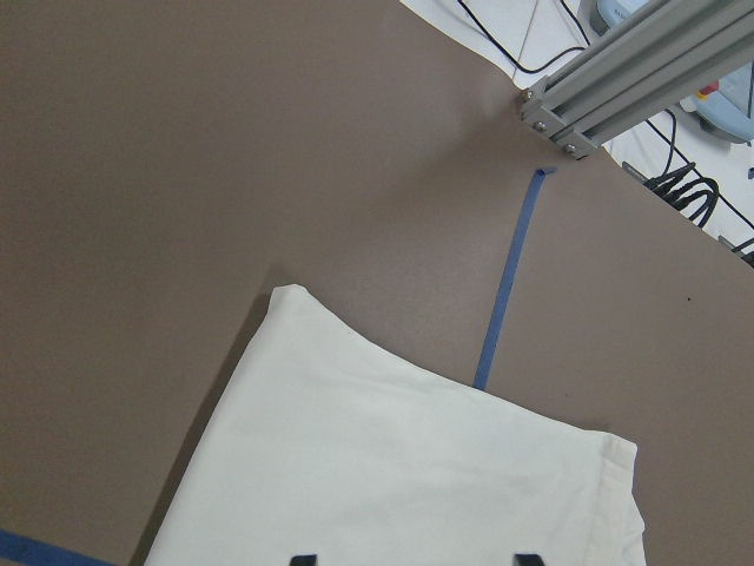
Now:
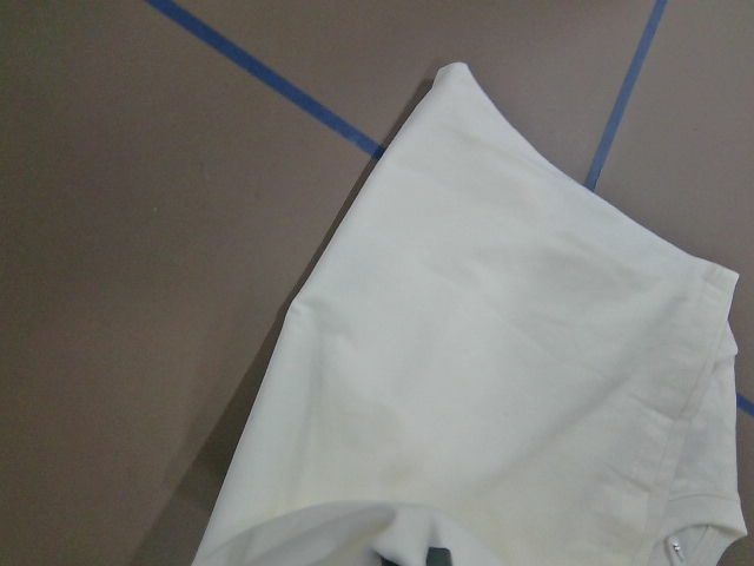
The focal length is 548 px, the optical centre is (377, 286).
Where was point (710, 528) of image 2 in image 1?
out of view
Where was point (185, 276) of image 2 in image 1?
out of view
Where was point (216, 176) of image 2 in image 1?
out of view
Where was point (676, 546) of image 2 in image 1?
out of view
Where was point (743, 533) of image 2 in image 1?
out of view
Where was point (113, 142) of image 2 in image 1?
out of view
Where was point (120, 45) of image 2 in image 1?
out of view
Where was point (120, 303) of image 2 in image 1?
out of view
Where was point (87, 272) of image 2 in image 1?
out of view
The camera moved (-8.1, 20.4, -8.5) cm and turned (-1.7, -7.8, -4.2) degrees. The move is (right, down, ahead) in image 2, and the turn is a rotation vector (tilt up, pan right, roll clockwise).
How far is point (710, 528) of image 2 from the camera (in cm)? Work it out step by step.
Same point in image 1: out of view, so can't triangulate
Depth by eye ≈ 38.8 cm
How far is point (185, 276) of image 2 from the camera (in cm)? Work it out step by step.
Same point in image 1: out of view, so can't triangulate
Depth by eye ≈ 29.8 cm
